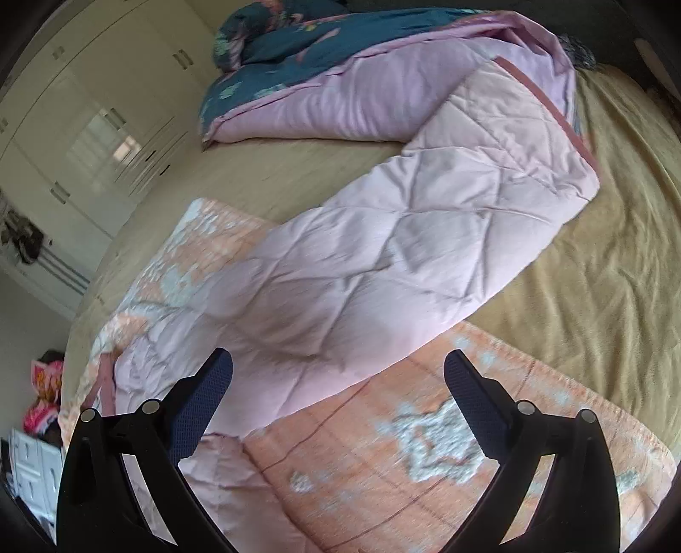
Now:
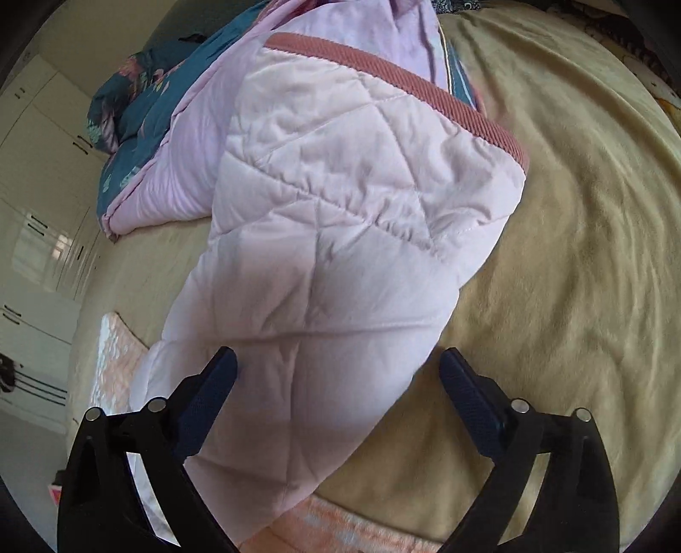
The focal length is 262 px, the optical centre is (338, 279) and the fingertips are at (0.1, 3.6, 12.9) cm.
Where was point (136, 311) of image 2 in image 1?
[250, 198]
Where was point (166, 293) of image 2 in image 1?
[307, 186]
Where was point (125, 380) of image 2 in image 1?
[225, 248]
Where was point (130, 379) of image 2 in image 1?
[242, 245]
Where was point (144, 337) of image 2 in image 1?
[267, 215]
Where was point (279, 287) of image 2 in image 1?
[479, 184]
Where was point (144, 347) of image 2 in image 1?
[268, 221]
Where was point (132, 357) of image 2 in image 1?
[243, 229]
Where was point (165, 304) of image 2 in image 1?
[306, 193]
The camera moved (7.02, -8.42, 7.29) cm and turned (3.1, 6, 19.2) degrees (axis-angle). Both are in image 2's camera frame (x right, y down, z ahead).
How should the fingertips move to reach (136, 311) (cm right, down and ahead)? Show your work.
Match in image 1: (250, 198)
Lens distortion: too large to triangulate
Estimated depth: about 23.9 cm
Right of the camera: about -23.9 cm
Down from the camera: about 3.8 cm
Offset = (right, down, depth) - fingertips = (-23.9, 3.8, 23.9) - (0.1, 3.6, 12.9) = (-24.0, 0.2, 11.0) cm
Between the fingers? no
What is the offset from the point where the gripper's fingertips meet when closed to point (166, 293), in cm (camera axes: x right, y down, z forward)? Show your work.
Match in image 1: (307, 186)
Lens distortion: too large to triangulate
Estimated depth: about 20.2 cm
Right of the camera: about -15.8 cm
Down from the camera: about 1.3 cm
Offset = (right, down, depth) - fingertips = (-15.8, 1.3, 20.2) - (0.1, 3.6, 12.9) = (-15.9, -2.3, 7.3) cm
Between the fingers? no
